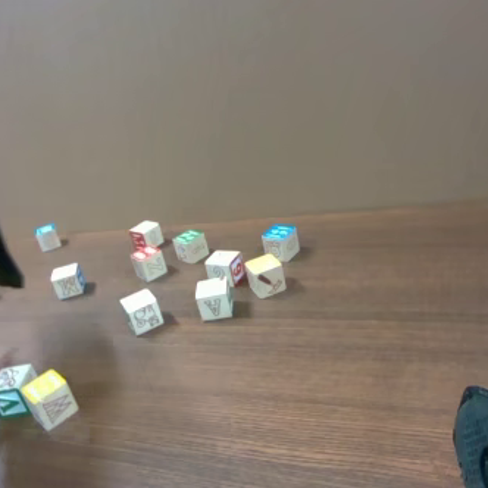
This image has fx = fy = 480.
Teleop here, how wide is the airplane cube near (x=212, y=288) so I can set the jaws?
3.5 centimeters.

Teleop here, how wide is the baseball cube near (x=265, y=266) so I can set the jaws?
3.6 centimeters.

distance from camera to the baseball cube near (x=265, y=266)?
47.4 centimeters.

